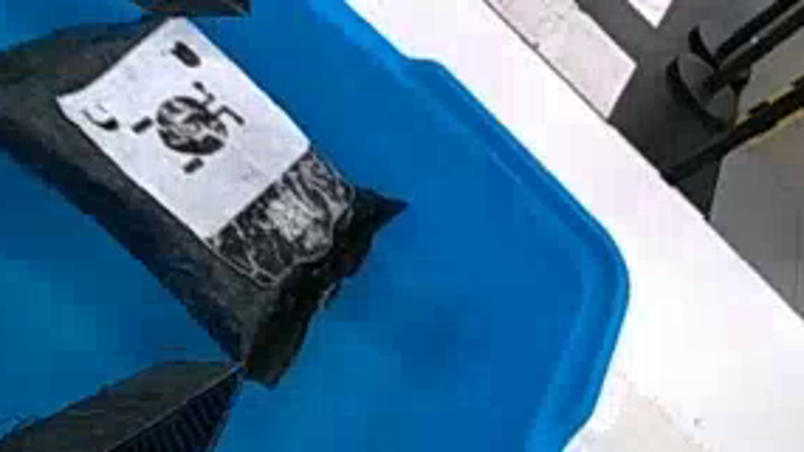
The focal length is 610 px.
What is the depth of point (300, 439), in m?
0.220
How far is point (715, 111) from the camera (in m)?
2.243
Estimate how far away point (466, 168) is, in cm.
23.8
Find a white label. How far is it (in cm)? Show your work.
Location: (176, 114)
Opposite edges: (123, 62), (256, 196)
Size in the image = √((256 − 123)² + (196 − 62)²) = 189 px
Actual size ≈ 6.2 cm
Depth = focal length × actual size ÷ size in the image = 610 × 6.2 ÷ 189 = 20.0 cm
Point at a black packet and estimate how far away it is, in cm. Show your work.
Location: (125, 139)
Opposite edges: (34, 42), (332, 293)
Size in the image = √((332 − 34)² + (293 − 42)²) = 390 px
Actual size ≈ 12.7 cm
Depth = focal length × actual size ÷ size in the image = 610 × 12.7 ÷ 390 = 19.9 cm
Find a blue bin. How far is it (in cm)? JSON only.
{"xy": [413, 427], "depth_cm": 22.8}
